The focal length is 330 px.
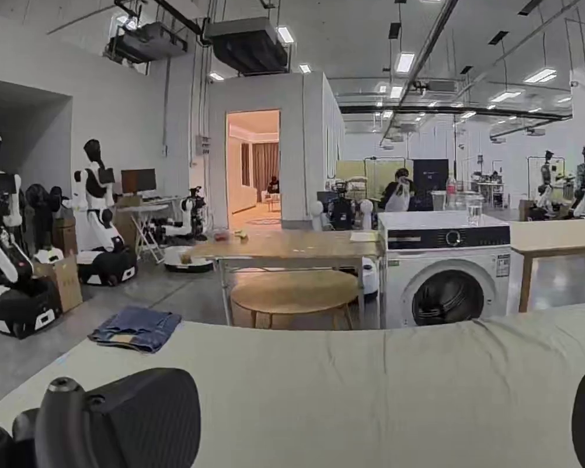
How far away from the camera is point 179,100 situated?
5859 mm

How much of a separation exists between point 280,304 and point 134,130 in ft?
16.644

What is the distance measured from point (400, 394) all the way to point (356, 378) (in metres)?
0.131

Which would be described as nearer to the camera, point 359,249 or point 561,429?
point 561,429

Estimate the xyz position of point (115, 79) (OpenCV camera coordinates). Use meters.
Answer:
(-3.139, -2.440, 4.833)

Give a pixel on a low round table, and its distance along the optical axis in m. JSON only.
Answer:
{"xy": [293, 291], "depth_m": 1.932}

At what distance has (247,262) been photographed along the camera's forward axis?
1589 millimetres

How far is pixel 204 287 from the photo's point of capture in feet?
11.290

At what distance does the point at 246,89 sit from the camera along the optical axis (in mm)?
6358

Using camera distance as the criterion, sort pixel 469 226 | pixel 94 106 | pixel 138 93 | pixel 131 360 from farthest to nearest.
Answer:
pixel 138 93 → pixel 94 106 → pixel 469 226 → pixel 131 360

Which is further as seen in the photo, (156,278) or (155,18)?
(155,18)

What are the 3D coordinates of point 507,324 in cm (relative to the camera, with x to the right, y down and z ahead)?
(68.8, 31.9, 91.2)

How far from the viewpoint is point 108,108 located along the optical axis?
4798 mm

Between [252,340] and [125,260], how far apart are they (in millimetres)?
3008

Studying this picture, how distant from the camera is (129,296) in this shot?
10.181 ft

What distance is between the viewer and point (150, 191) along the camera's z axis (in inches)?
219.16

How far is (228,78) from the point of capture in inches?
251.59

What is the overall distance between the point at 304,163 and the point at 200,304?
4108 mm
